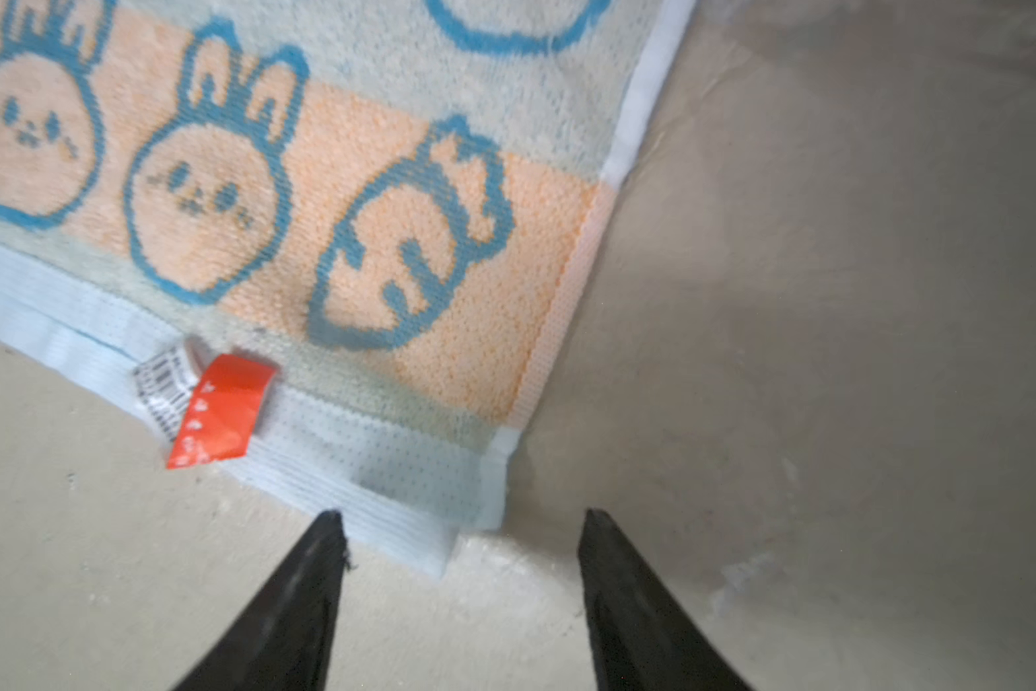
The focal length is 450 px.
[request] Which horizontal direction should the red tag be moved so that it is in the centre of the image, not off to one side?
[reply] Right.
[request] Picture-wise, does getting the towel located at (287, 122) to the red tag require moving it down or up?
[reply] Down.
[request] Is the red tag wider than 0.03 meters across? Write 1 for yes and 0 for no.
[reply] 0
